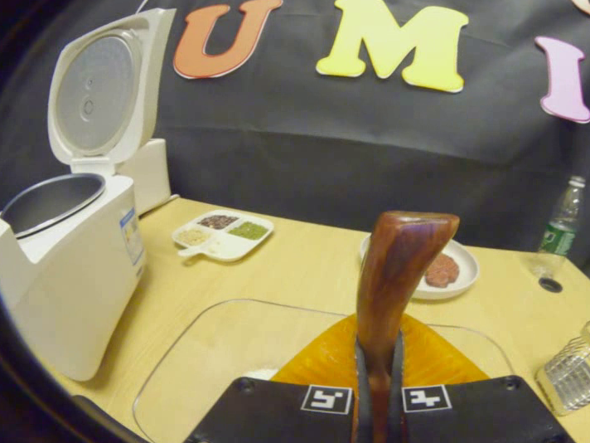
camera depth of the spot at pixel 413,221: 8 cm.
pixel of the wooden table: 307,264
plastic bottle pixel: 559,226
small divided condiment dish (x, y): 224,233
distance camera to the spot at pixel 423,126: 52 cm.
